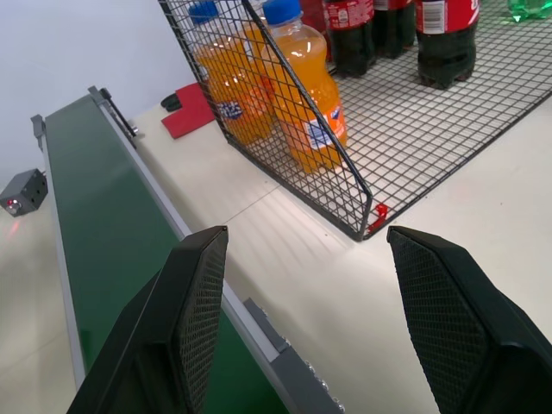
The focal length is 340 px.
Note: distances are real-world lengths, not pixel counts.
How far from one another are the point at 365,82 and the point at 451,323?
17.11 inches

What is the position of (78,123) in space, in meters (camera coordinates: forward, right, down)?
(0.475, -0.278, -0.120)

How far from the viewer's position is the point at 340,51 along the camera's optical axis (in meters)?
0.438

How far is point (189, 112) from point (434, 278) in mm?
520

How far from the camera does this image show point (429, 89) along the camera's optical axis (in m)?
0.399

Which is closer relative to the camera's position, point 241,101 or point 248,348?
point 248,348

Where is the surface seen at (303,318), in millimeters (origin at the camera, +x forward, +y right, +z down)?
(246, 20, 80)

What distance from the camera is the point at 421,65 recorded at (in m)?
0.380

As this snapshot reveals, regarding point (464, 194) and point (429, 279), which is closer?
point (429, 279)

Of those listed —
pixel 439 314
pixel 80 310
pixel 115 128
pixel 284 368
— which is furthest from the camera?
pixel 115 128

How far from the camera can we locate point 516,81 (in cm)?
36.0

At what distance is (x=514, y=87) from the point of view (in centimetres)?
35.5

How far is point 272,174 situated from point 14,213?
422 mm

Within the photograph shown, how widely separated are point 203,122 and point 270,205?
0.232 metres

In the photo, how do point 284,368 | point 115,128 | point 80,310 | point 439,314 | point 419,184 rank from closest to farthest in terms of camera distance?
point 439,314
point 284,368
point 80,310
point 419,184
point 115,128

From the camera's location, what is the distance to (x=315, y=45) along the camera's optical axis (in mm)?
288

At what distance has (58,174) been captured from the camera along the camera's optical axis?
1.224 feet

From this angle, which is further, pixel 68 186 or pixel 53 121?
pixel 53 121

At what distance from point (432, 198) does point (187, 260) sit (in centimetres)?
25.8

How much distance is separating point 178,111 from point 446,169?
417 millimetres

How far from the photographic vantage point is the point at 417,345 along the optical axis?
87 mm

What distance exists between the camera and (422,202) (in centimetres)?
28.6

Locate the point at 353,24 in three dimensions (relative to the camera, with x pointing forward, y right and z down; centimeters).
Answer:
(41.1, 9.5, -22.5)
